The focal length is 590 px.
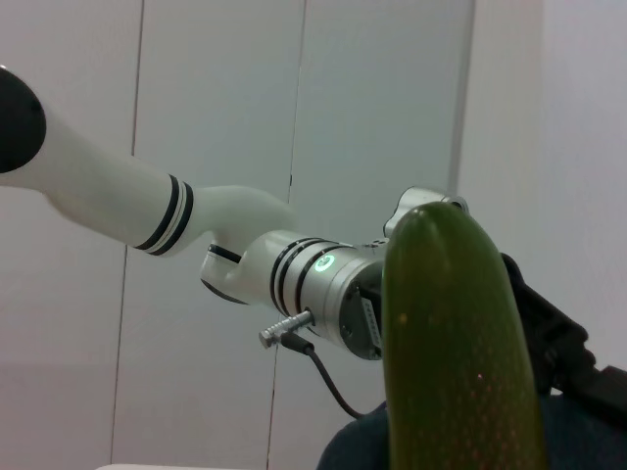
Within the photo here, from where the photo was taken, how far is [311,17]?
1080 mm

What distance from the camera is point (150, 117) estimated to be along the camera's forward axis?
1067mm

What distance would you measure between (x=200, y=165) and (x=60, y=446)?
1.849 feet

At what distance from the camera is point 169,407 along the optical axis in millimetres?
1085

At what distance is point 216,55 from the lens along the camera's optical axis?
3.512 ft

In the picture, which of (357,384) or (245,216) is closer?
(245,216)

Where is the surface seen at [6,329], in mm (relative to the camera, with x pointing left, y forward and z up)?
(556, 1061, -164)

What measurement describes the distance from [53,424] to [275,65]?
76.0 centimetres

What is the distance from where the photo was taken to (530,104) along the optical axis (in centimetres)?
84.0

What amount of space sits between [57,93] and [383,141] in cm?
58.7

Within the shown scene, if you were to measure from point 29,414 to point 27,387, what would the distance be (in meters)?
0.050

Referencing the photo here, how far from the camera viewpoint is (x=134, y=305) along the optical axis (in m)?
1.073

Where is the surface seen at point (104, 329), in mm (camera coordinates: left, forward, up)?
(387, 1072, -166)

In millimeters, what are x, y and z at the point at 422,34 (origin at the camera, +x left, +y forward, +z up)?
(-188, 1096, 372)

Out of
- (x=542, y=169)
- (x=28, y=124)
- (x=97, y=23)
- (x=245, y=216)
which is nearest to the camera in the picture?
(x=28, y=124)

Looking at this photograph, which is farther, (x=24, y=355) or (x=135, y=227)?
(x=24, y=355)

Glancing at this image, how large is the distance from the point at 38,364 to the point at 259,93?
2.051 feet

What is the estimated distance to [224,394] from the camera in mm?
1091

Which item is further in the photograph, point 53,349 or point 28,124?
point 53,349

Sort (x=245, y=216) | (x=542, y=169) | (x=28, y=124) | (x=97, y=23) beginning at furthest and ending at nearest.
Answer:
(x=97, y=23), (x=542, y=169), (x=245, y=216), (x=28, y=124)

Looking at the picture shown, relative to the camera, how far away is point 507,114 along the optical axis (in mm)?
907

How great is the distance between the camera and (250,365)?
43.00 inches

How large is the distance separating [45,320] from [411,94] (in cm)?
77.7
